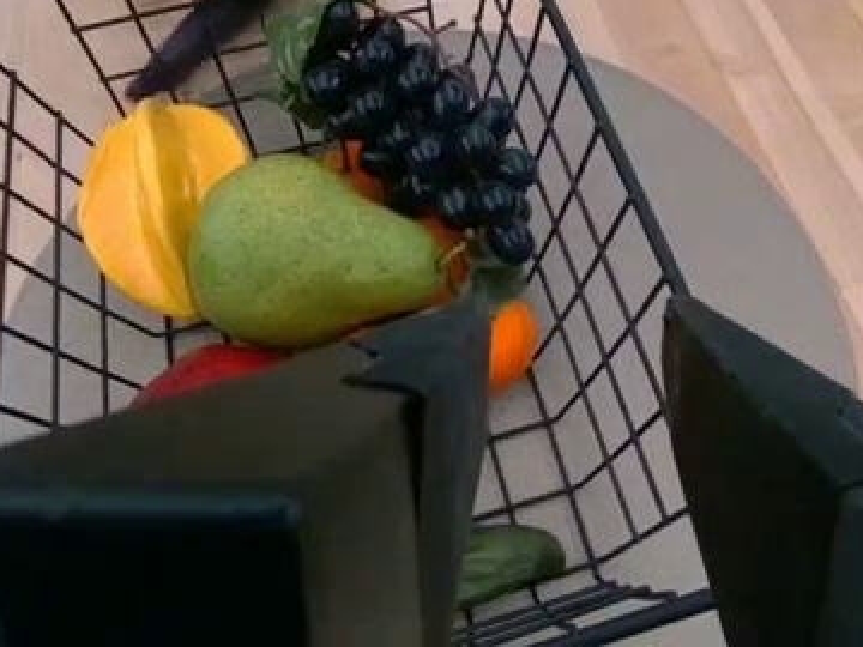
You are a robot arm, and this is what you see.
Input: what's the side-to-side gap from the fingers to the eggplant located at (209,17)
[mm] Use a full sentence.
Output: Taken left-right from the claw, the eggplant located at (209,17) is located 158 mm to the left.
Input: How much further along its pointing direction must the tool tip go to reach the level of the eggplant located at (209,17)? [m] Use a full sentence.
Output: The eggplant located at (209,17) lies ahead of the gripper tips, along the gripper axis, by 0.325 m.
